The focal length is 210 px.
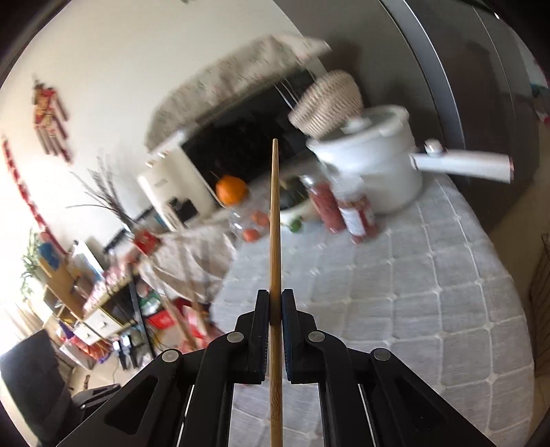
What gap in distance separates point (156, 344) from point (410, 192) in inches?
53.78

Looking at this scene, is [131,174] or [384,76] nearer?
[384,76]

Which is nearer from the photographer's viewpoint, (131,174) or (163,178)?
(163,178)

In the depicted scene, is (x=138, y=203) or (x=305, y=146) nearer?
(x=305, y=146)

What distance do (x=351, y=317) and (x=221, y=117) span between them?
58.3 cm

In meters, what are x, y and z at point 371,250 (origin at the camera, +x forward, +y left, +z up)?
(0.363, -0.174, -0.015)

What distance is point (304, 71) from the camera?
455 millimetres

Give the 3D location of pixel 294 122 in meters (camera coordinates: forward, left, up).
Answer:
(0.416, -0.039, 0.264)

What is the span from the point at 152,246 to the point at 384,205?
84.3 centimetres

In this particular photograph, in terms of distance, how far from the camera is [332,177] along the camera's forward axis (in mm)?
386

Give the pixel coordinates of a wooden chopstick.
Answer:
[274, 220]

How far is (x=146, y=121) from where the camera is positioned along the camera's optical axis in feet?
2.380

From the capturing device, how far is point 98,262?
1.022 meters

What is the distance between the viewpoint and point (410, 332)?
0.219 meters

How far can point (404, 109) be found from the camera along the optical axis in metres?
0.312

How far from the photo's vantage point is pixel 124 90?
60.7 centimetres

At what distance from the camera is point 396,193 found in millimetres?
358

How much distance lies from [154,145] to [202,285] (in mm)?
545
